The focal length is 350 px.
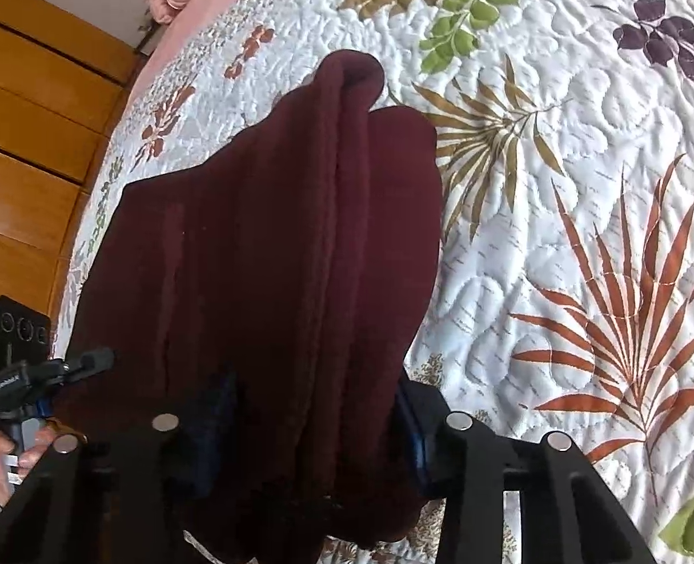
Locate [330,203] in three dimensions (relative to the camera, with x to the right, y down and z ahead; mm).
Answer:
(-5, -24, 108)

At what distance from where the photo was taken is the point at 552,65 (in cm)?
12.5

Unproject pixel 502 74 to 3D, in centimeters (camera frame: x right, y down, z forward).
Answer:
(8.2, -10.2, 14.1)

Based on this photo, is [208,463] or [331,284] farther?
[331,284]

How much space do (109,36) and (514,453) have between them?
9.021ft

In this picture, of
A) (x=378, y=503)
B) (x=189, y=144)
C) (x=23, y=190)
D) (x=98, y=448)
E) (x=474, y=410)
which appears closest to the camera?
(x=98, y=448)

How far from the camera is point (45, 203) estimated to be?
128.4cm

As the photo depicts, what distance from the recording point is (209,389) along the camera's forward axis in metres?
0.094

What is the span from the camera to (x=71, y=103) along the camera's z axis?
1369mm

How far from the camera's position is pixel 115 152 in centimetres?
58.4

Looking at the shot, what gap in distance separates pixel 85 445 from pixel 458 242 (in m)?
0.146

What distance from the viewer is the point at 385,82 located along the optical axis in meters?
0.187

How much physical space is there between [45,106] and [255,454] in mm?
2252

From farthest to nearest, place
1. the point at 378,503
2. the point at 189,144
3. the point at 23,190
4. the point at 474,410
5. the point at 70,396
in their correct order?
the point at 23,190
the point at 189,144
the point at 70,396
the point at 474,410
the point at 378,503

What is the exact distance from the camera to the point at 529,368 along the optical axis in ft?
0.367

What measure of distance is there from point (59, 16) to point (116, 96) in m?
0.817

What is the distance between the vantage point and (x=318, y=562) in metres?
0.127

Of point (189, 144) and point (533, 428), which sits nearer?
point (533, 428)

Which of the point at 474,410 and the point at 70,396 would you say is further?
the point at 70,396

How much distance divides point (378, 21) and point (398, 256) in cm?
20.5

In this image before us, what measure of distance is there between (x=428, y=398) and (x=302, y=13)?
1.149 feet

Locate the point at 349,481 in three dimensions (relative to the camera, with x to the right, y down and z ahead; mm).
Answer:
(2, 61, 95)

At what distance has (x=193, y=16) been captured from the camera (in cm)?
63.2
